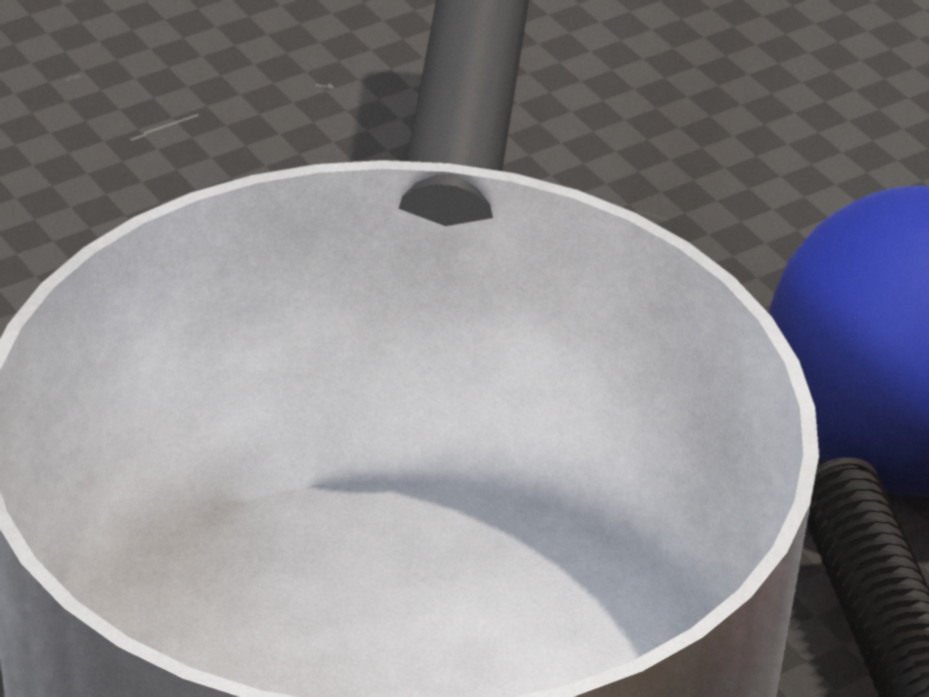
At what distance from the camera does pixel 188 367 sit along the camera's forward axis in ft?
2.399

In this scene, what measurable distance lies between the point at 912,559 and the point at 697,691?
0.382 feet

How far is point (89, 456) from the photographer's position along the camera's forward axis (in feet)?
2.357

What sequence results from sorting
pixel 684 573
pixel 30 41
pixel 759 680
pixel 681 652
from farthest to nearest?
1. pixel 30 41
2. pixel 684 573
3. pixel 759 680
4. pixel 681 652

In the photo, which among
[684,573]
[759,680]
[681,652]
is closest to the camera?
[681,652]

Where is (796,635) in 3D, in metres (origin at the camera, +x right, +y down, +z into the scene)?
(0.076, 0.066, 0.743)

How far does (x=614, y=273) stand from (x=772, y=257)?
14.3cm

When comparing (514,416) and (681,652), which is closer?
(681,652)

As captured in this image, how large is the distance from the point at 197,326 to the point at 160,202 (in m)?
0.139

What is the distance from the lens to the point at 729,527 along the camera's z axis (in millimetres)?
717

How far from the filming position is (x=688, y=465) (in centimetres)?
72.6

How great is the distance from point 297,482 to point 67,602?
0.164 meters

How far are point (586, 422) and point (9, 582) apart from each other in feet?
0.544

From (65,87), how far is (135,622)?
0.709 ft

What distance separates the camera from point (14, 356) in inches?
26.33

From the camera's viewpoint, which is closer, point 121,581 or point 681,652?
point 681,652

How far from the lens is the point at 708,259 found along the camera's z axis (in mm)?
695

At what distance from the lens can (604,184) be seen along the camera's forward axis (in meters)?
0.873

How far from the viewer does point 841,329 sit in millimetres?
739

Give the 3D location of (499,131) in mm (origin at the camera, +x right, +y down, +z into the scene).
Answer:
(8, -49, 733)

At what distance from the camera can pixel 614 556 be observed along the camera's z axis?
756 mm

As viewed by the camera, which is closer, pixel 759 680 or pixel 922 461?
pixel 759 680

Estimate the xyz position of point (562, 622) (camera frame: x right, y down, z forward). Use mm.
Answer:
(22, 63, 738)
